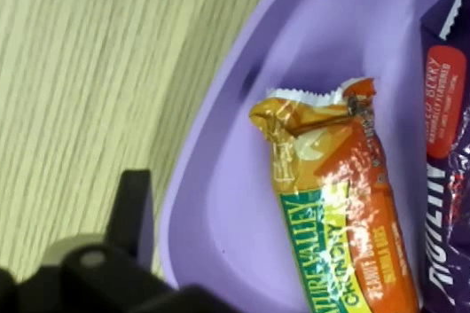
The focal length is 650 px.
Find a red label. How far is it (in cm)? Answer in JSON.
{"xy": [445, 65], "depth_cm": 21.1}
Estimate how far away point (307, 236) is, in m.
0.233
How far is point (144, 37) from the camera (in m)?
0.243
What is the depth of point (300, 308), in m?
0.276
